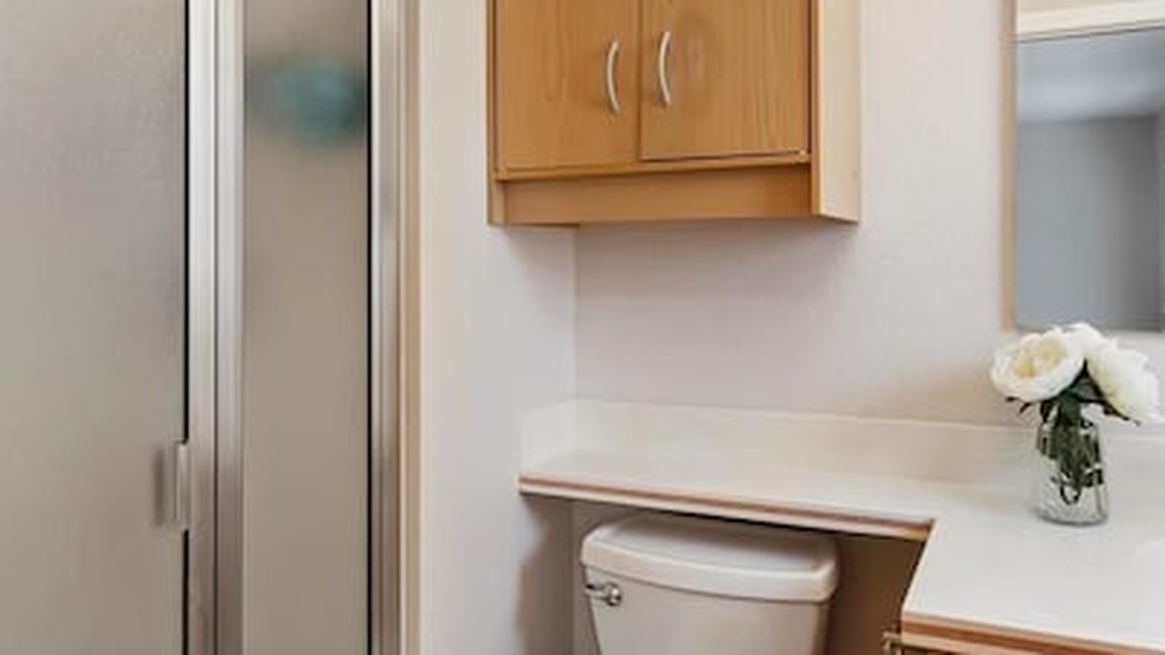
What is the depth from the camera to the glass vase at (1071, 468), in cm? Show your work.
Edges: (1069, 415), (1072, 526)
True span across the line of sight ~ 16.7 cm
Span in pixels = sqrt((1072 - 1069)**2 + (526 - 415)**2) = 111 px
Focal length ~ 810 px
Distance = focal length * true span / span in pixels = 810 * 16.7 / 111 = 121.9 cm
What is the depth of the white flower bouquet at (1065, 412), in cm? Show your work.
Edges: (1075, 322), (1075, 526)
True span across the line of sight ~ 30.6 cm
Span in pixels = 526 - 322 = 204 px
Distance = focal length * true span / span in pixels = 810 * 30.6 / 204 = 121.5 cm
